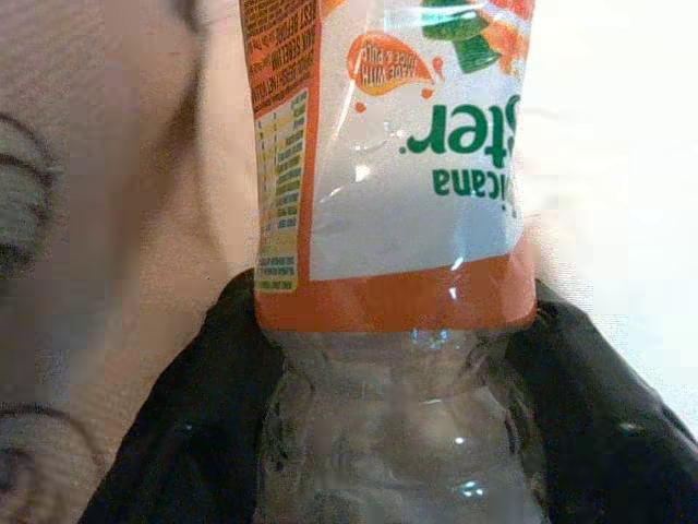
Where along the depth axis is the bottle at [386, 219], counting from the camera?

The depth is 2.4 inches.

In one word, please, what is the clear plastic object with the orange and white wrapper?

Bottle

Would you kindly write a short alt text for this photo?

A clear plastic bottle with an orange and white label is held upside down between two black gripper fingers.

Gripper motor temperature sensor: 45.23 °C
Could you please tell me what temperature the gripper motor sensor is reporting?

The gripper motor temperature sensor is reporting 45.23 °C.

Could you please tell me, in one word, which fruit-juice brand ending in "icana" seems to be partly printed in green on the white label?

Tropicana

